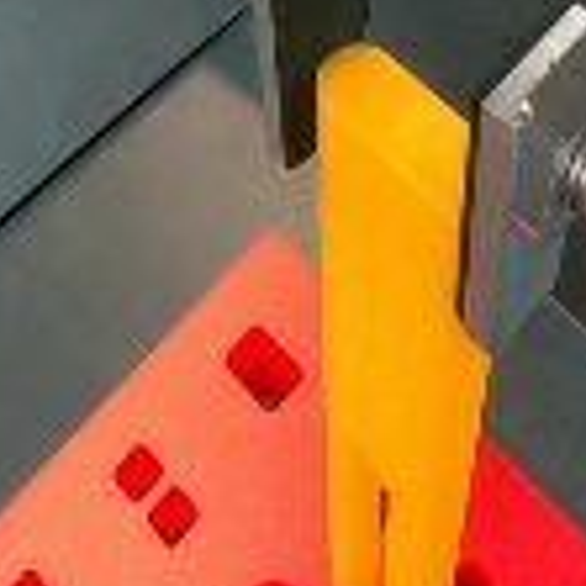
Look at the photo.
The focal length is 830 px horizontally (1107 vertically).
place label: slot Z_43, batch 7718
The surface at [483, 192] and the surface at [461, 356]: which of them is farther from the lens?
the surface at [461, 356]
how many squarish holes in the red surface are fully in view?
three
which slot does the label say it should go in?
slot Z_43
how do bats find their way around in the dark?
most bats make high-pitched sounds and listen for the echoes.
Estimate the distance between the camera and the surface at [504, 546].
35.2 cm
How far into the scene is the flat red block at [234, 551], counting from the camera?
36.2 cm
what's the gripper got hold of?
a tall yellow piece
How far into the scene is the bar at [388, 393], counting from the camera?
17.3 cm
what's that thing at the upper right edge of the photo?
a grey metal gripper jaw
